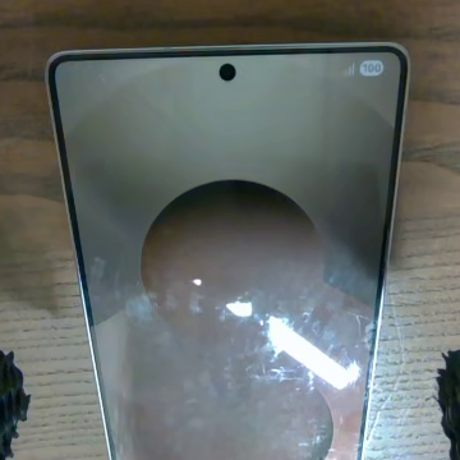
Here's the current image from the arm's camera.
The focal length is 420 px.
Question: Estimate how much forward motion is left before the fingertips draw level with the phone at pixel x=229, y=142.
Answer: 2 cm

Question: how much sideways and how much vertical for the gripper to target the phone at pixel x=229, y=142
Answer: Right by 0 cm, up by 5 cm

